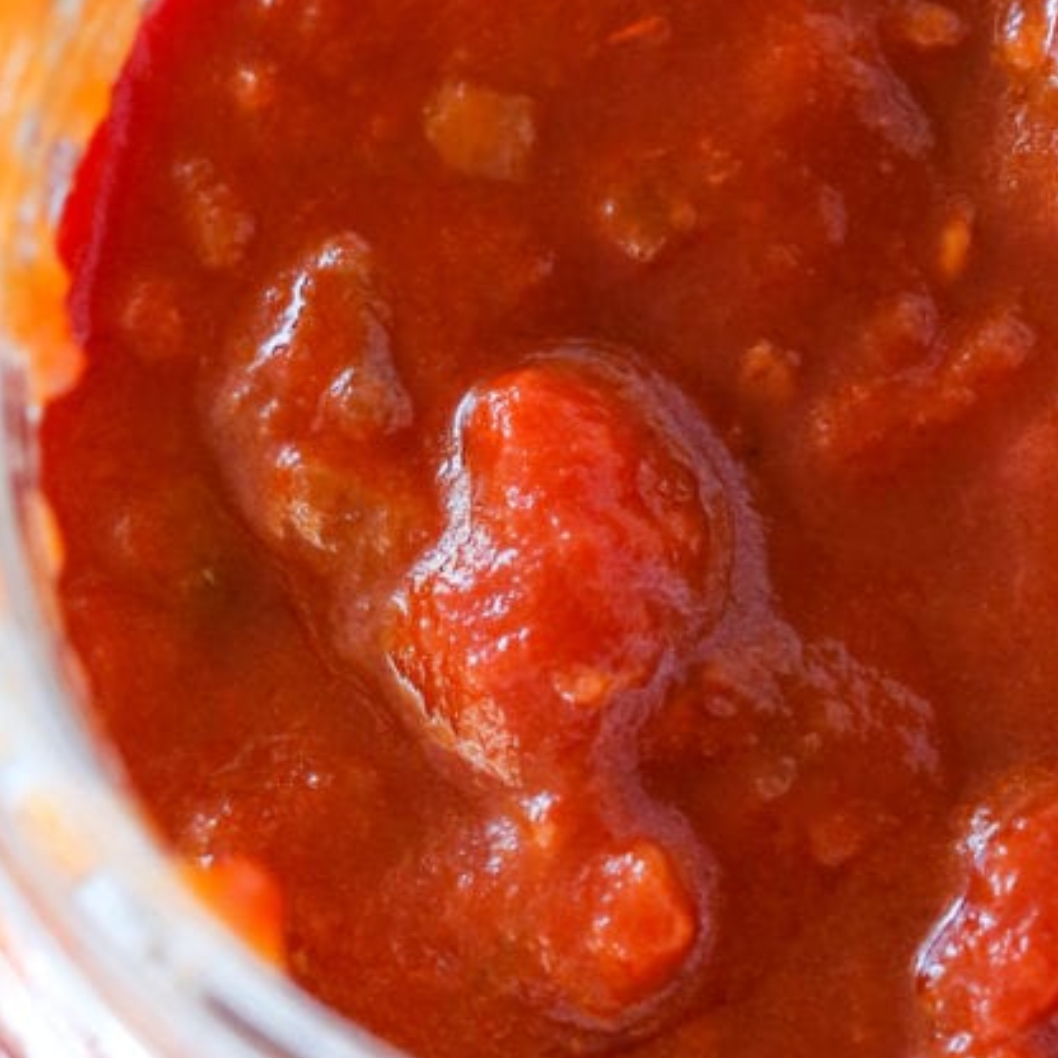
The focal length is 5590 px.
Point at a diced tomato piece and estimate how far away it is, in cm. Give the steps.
Pixel: (560, 563)
Edge pixels: (481, 766), (632, 375)
Apparent size = sqrt((632 - 481)**2 + (766 - 375)**2) = 419 px
Real size ~ 2.0 cm
Distance = focal length * real size / apparent size = 5590 * 2.0 / 419 = 26.7 cm
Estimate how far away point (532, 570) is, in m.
0.263
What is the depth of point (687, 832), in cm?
26.7
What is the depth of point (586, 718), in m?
0.264
